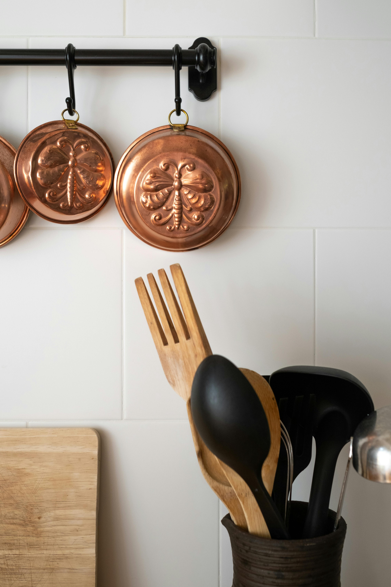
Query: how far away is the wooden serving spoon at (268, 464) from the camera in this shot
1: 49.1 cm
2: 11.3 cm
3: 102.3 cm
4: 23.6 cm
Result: 1
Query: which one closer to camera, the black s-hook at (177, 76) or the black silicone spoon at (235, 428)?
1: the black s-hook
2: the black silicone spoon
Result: 2
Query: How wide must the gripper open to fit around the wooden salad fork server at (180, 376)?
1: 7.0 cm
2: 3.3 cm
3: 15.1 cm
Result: 1
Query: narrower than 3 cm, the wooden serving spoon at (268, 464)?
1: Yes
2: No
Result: 2
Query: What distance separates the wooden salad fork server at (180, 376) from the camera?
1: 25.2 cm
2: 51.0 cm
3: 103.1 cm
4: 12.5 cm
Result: 2
